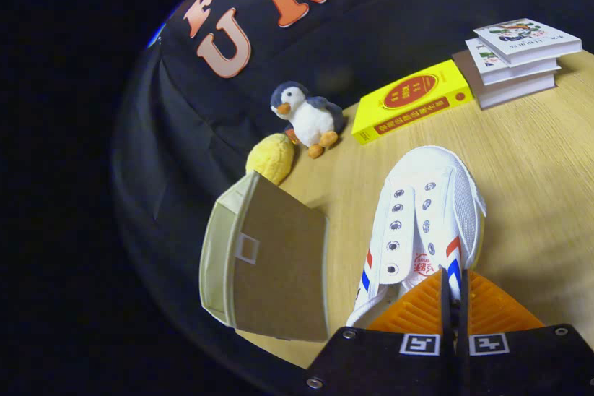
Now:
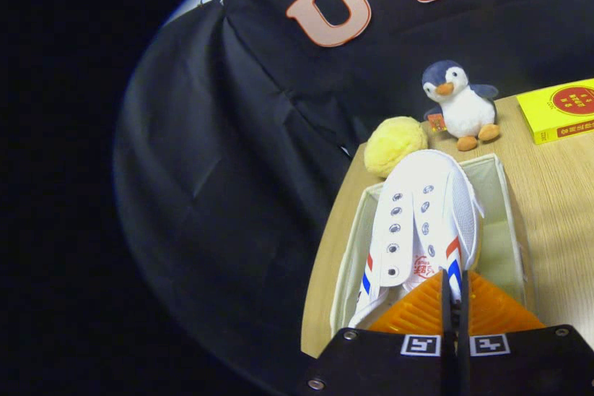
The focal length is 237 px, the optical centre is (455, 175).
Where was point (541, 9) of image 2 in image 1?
[388, 3]
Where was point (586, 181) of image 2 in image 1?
[384, 177]
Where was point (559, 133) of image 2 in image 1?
[378, 130]
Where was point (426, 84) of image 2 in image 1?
[272, 107]
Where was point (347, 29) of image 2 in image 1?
[237, 61]
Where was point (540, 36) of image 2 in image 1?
[391, 31]
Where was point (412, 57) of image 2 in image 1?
[289, 74]
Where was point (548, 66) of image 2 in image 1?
[409, 59]
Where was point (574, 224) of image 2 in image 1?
[359, 223]
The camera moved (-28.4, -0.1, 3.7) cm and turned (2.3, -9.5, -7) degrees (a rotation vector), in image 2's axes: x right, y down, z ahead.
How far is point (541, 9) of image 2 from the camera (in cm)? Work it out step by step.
Match in image 1: (388, 3)
Lens distortion: too large to triangulate
Depth by eye ≈ 47.9 cm
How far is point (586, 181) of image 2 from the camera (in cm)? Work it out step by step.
Match in image 1: (384, 177)
Lens distortion: too large to triangulate
Depth by eye ≈ 36.8 cm
